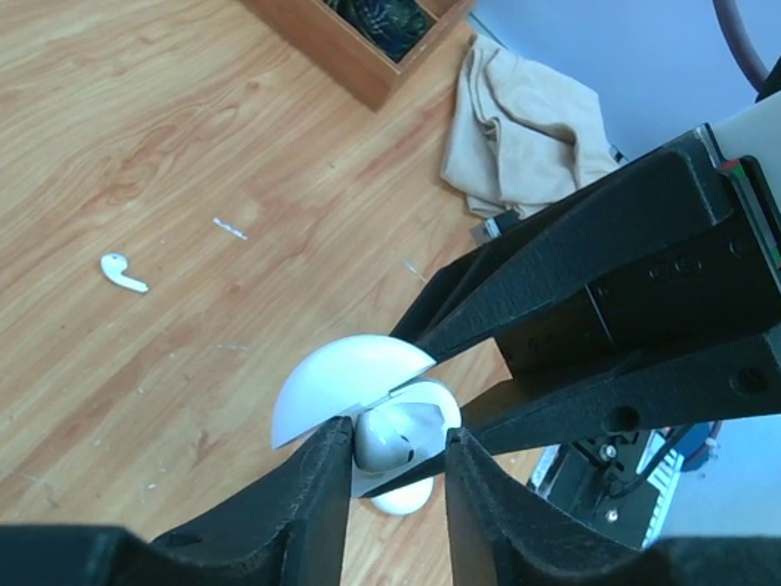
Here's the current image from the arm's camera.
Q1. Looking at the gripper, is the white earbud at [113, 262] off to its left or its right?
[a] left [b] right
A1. a

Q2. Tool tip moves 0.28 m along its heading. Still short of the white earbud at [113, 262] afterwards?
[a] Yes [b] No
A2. b

